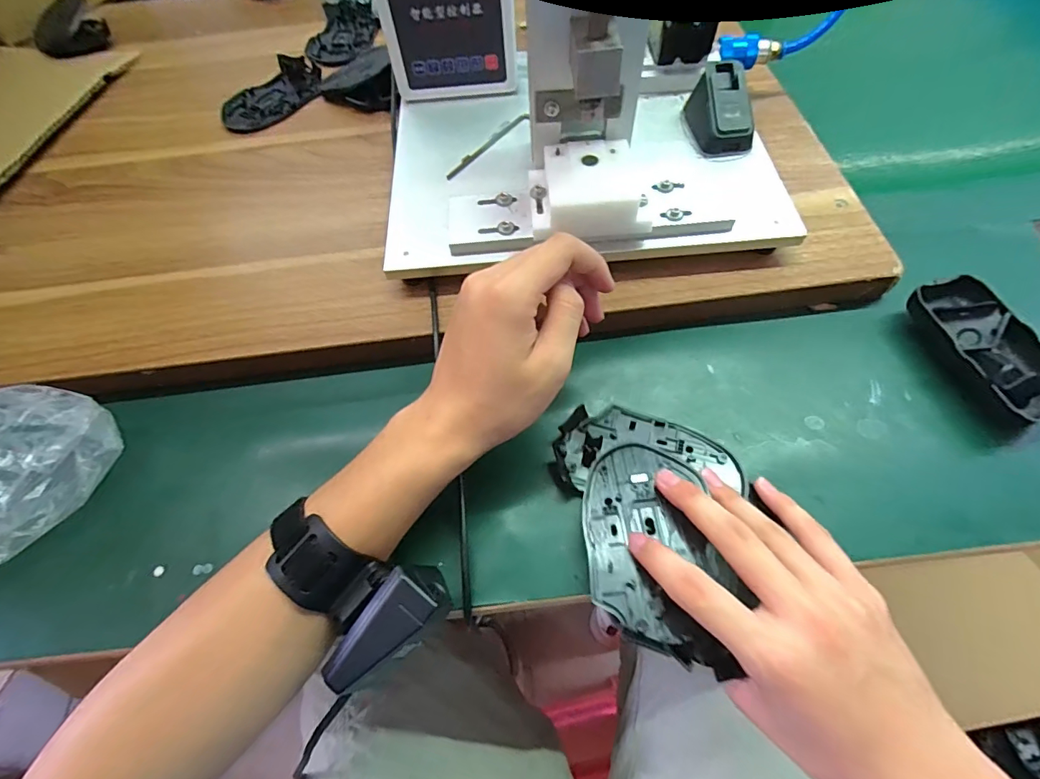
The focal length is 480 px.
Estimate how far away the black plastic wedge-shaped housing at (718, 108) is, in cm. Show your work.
Endpoints: (718, 61), (718, 157)
True span ≈ 7.6 cm
Span in pixels = 157 - 61 = 96 px
Distance = focal length · true span / span in pixels = 480 · 7.6 / 96 = 38.0 cm
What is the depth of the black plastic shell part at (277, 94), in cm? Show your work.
Endpoints: (233, 133), (313, 62)
True span ≈ 11.1 cm
Span in pixels = √((313 - 233)² + (133 - 62)²) = 107 px
Distance = focal length · true span / span in pixels = 480 · 11.1 / 107 = 49.8 cm
